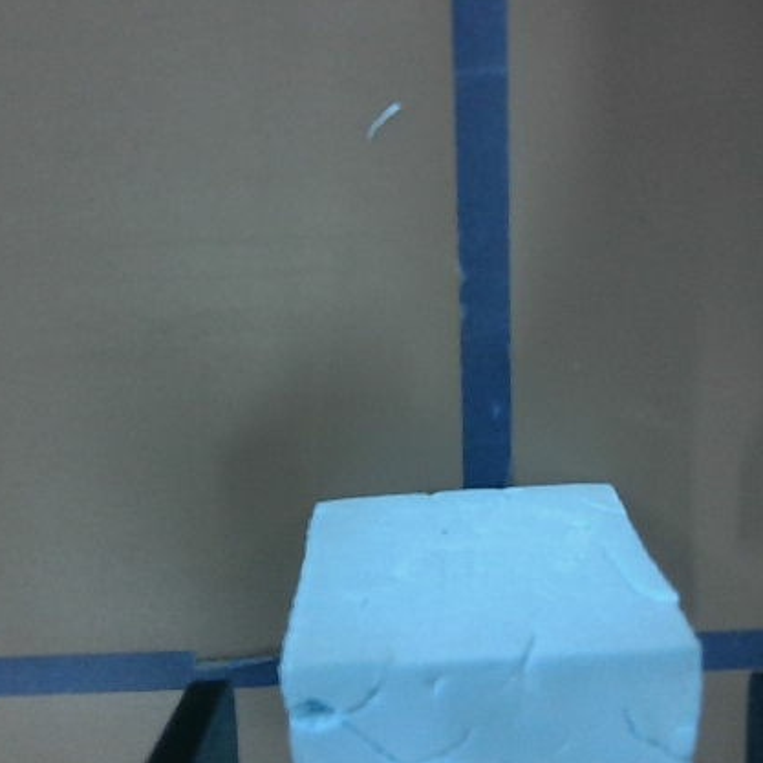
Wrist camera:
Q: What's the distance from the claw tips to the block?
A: 4.7 cm
